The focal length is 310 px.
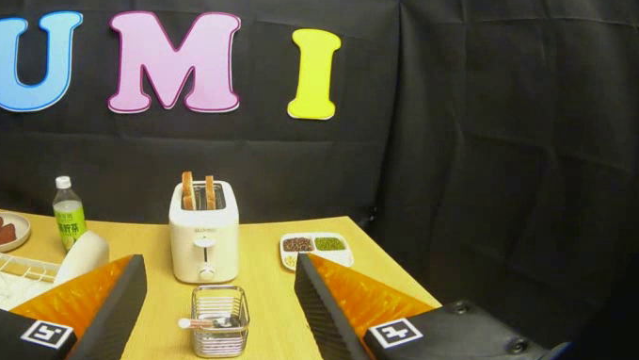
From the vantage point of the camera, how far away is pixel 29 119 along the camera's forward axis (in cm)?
52.3

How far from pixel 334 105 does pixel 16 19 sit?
1.018 meters

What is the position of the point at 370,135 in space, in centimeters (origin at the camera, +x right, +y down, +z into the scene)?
(17.8, -16.7, 104.0)

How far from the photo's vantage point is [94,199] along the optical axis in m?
0.678

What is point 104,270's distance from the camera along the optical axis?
4.25 inches

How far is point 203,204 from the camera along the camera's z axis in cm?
54.9

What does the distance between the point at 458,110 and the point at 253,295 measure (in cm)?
83.5

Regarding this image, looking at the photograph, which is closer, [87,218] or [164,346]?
[164,346]

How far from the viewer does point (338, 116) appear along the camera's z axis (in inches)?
37.67

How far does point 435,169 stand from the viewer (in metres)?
0.998

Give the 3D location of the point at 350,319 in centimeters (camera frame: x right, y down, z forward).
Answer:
(1.5, 5.6, 9.9)

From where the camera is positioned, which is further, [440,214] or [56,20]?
[440,214]

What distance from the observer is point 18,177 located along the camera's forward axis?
0.553 m

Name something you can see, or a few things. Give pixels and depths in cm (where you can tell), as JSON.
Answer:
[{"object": "white toaster", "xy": [204, 241], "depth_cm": 47.3}, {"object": "white plate", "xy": [81, 255]}, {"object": "green-labelled bottle", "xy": [69, 213], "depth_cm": 42.8}, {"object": "small wire basket", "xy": [221, 313]}]

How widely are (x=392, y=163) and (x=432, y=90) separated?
33.2 centimetres

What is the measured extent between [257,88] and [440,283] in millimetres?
956

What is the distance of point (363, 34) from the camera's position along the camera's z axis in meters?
0.922

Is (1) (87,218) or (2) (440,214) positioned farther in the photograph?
(2) (440,214)
